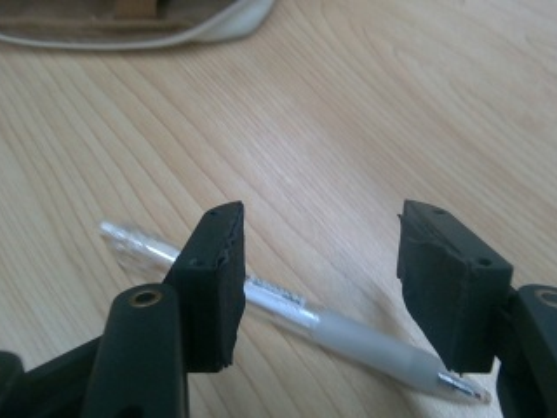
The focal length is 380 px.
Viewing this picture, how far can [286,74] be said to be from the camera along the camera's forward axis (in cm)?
18.8

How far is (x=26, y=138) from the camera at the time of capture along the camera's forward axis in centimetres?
19.2

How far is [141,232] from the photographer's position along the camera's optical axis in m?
0.156

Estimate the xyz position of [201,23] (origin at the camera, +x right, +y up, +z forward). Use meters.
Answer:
(-0.040, 0.097, 0.198)

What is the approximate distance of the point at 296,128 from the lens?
17.2 cm

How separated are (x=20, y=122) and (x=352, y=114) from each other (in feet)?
0.555

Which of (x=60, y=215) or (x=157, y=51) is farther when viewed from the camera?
(x=157, y=51)

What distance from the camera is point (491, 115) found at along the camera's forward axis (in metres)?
0.161

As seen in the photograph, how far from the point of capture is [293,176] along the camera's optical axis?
16.0 cm

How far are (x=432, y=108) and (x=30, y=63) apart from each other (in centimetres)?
22.1

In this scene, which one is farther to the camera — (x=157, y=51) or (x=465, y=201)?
(x=157, y=51)

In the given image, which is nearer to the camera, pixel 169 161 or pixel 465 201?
pixel 465 201

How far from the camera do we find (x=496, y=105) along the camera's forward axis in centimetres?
16.3

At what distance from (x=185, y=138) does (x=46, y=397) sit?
0.135 metres

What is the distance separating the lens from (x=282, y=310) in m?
0.127

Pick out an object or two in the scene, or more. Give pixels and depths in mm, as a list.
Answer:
- pen [270,302]: 129 mm

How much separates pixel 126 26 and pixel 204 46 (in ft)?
0.150

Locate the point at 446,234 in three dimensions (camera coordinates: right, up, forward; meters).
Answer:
(0.036, -0.005, 0.079)
